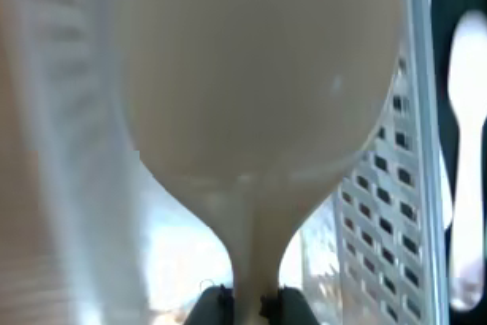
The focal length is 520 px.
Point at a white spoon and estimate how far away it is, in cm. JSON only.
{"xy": [475, 76], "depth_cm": 25.8}
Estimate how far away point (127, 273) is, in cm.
25.7
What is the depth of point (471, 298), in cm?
28.1
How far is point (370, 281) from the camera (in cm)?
24.0
